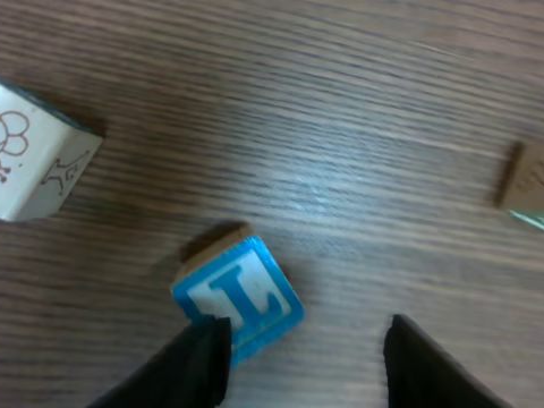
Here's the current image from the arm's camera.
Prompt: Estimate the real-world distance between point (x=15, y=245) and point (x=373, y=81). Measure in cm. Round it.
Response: 15 cm.

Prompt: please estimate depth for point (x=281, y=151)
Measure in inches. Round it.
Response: 6 in.

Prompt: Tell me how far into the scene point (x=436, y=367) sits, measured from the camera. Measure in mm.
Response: 63 mm.

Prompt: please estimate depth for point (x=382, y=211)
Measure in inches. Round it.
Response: 6 in.

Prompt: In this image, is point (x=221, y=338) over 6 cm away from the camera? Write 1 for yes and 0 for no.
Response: 1

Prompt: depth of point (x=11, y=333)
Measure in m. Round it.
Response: 0.14 m.

